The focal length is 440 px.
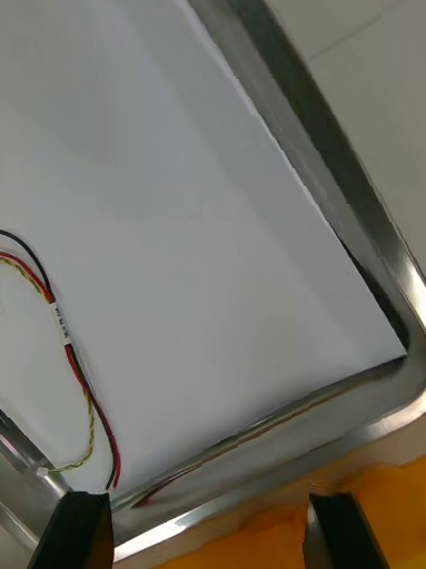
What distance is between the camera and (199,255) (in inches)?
8.44

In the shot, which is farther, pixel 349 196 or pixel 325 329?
pixel 325 329

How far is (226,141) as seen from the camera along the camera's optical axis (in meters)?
0.197

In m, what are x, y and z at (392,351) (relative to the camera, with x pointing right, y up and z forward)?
(0.088, -0.033, 0.215)

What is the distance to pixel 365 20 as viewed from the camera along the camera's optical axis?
18.0 cm

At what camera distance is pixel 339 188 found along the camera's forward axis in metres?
0.173

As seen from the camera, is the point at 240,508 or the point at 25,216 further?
the point at 240,508

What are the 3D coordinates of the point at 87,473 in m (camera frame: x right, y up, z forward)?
(-0.076, -0.115, 0.262)

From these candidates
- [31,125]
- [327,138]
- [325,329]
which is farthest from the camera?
[325,329]

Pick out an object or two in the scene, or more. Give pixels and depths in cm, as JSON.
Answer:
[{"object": "white tag", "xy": [60, 322], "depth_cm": 23.1}, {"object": "tray", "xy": [325, 166], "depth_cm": 17.1}, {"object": "bin wall", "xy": [397, 521], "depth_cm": 21.6}]

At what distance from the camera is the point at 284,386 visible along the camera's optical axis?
235 millimetres

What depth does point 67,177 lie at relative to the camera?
0.676 feet

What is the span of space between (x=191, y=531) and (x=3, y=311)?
0.597 feet

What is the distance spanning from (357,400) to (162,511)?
0.123 metres

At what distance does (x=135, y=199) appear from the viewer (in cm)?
20.8

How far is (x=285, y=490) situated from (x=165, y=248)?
0.165 m

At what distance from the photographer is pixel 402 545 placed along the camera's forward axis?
199 mm

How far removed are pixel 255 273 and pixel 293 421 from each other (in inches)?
3.28
